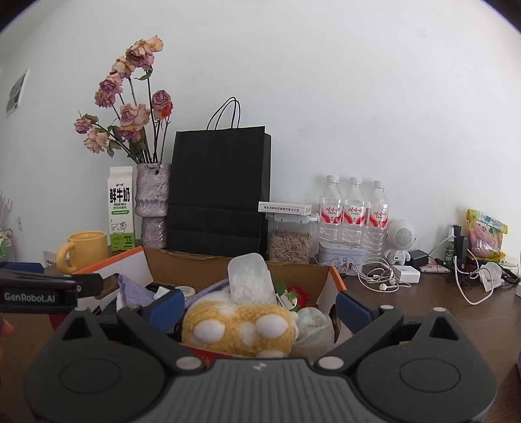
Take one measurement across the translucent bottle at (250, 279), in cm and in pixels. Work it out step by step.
Actual span ≈ 4.7 cm
Edges: (229, 282), (271, 277)
Span in pixels = sqrt((271 - 229)^2 + (282 - 277)^2) = 42 px
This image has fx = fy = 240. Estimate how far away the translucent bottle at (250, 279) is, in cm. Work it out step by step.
Depth = focal length * actual span / span in pixels = 240 * 4.7 / 42 = 26.9 cm
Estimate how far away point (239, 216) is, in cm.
57.0
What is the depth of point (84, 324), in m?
0.07
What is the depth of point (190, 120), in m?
0.67
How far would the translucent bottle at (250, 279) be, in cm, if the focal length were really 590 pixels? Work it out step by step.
Depth = focal length * actual span / span in pixels = 590 * 4.7 / 42 = 66.0 cm
